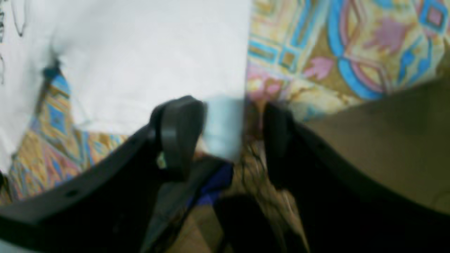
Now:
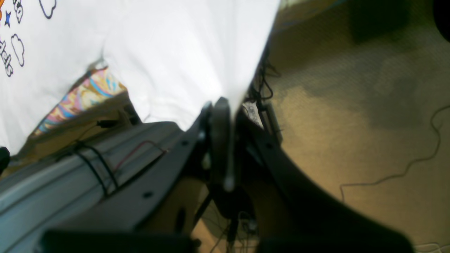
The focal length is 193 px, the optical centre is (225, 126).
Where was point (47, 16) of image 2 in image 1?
moved
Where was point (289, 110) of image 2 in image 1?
hidden
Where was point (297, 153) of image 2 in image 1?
hidden
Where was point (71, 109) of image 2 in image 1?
hidden
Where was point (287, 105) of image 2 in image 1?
hidden
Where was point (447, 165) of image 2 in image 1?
out of view
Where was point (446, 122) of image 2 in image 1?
out of view
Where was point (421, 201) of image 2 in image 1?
out of view
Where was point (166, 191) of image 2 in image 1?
on the gripper
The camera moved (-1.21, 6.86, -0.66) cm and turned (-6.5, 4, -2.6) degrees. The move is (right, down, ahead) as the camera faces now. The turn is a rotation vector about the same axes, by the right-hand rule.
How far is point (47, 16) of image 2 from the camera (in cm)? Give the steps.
Same point in image 1: it moved, so can't triangulate
Depth by eye ≈ 20.3 cm
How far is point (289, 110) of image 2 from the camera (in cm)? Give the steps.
Same point in image 1: hidden, so can't triangulate
Depth by eye ≈ 88.4 cm
